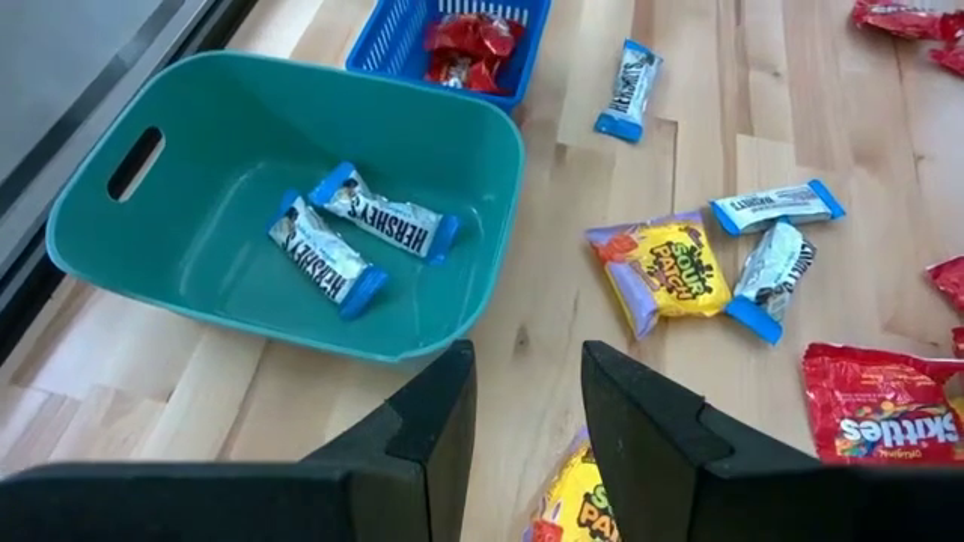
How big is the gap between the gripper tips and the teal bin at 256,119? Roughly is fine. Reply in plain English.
About 0.27 m straight-line.

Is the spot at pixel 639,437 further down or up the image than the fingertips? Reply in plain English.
The spot at pixel 639,437 is further down in the image.

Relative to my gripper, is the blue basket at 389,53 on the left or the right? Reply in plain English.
Pretty sure it's left.

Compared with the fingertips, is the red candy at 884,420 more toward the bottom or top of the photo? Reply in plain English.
The red candy at 884,420 is nearer the bottom of the photo than the fingertips.

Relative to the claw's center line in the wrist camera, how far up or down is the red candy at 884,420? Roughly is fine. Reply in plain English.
Moving 0.10 m down aligns it.

